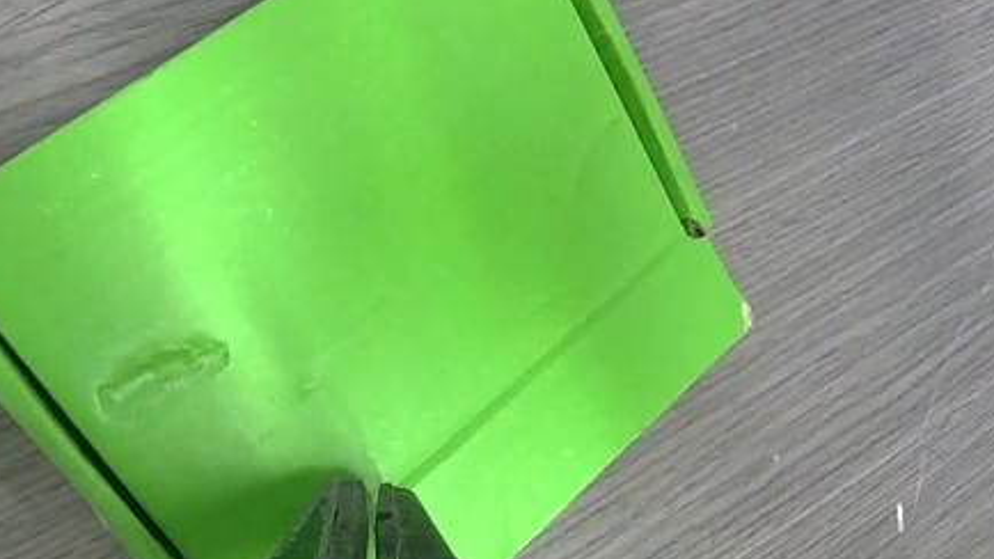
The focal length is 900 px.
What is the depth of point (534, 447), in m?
0.167
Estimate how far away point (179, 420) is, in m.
0.139
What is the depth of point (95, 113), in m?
0.131
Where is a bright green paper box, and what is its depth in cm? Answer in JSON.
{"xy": [381, 237], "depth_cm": 15.2}
